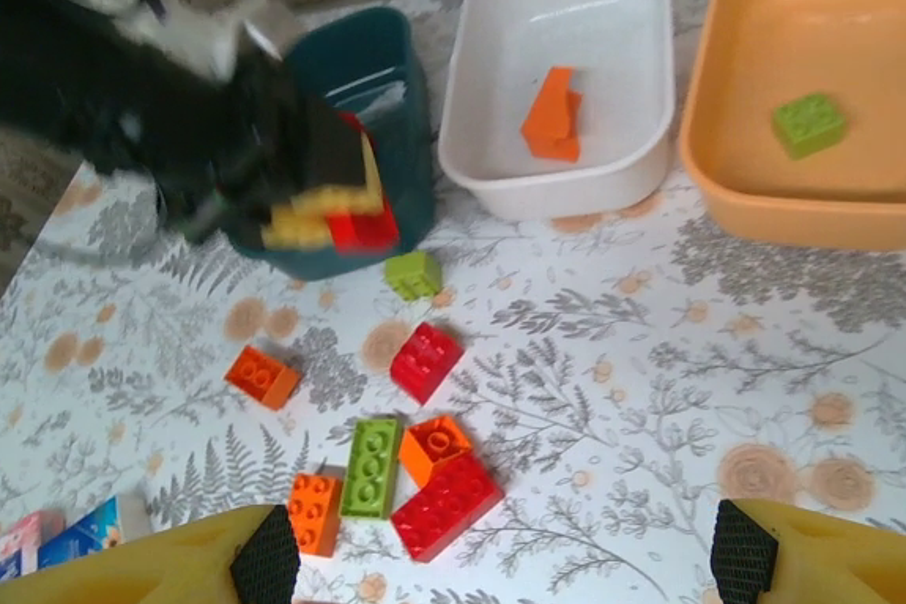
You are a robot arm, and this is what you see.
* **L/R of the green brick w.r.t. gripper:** Left
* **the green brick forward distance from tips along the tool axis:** 13.0 inches
